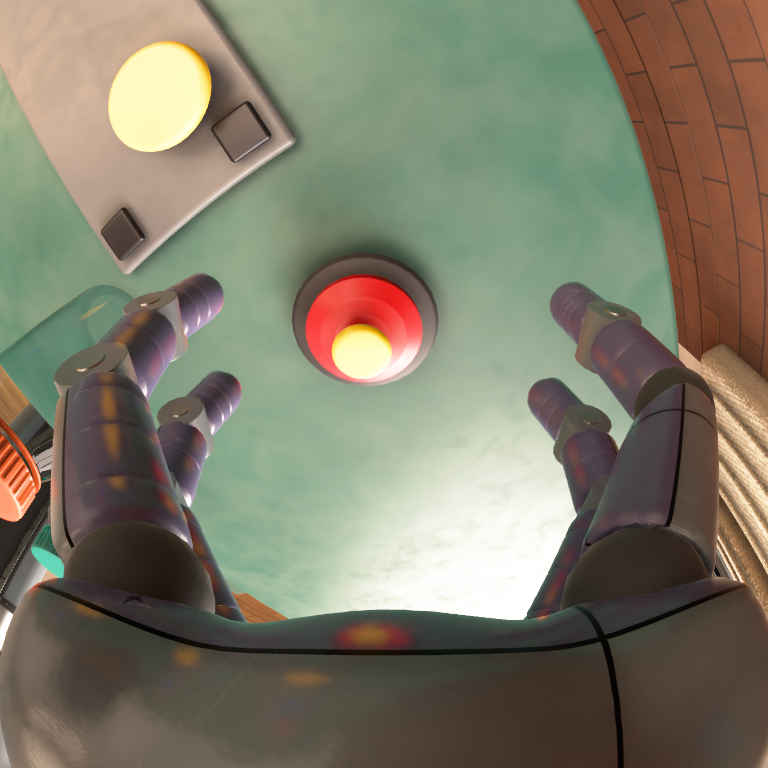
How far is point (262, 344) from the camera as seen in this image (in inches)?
9.05

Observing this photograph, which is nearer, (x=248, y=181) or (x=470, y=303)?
(x=248, y=181)

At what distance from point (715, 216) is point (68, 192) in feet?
3.862

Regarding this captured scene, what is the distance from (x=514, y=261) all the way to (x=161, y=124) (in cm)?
19.2

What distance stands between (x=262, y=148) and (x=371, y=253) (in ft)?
0.251

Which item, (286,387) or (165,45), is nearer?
(165,45)

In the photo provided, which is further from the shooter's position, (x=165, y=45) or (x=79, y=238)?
(x=79, y=238)

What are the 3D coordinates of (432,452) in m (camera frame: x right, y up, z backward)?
(0.034, -0.049, -0.277)

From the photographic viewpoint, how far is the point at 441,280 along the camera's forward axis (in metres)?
0.208

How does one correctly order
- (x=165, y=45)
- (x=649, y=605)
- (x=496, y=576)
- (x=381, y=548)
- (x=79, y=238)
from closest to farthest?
(x=649, y=605) → (x=165, y=45) → (x=79, y=238) → (x=381, y=548) → (x=496, y=576)

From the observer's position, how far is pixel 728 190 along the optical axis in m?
0.580

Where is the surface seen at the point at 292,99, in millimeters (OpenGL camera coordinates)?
(-44, 138, -154)

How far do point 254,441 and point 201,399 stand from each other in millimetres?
136

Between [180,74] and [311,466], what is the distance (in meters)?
0.260

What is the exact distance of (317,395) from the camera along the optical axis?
0.250 meters

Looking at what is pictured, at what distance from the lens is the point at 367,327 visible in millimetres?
177

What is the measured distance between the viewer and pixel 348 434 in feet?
0.880

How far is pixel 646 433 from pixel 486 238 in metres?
0.157

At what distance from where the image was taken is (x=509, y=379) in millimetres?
243

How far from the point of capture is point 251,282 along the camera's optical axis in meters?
0.208

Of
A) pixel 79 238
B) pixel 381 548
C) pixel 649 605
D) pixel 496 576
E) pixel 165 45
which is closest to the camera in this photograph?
pixel 649 605

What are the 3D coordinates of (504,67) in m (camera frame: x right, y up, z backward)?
(0.059, 0.154, -0.143)

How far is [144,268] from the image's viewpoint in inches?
7.88
